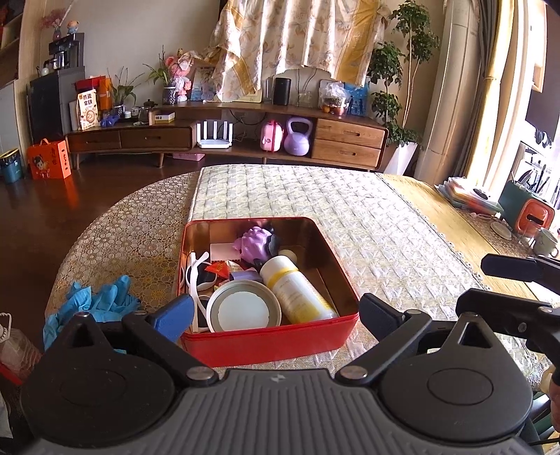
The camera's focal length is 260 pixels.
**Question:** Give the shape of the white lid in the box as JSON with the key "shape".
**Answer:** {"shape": "round"}

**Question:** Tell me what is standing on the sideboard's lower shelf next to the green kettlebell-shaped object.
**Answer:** The kettlebell-shaped object on the lower shelf is purple, not green, and a pink object stands next to it.

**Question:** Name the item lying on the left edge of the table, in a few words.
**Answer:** crumpled blue cloth

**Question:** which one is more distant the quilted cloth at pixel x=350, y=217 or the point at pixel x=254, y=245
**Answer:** The quilted cloth.

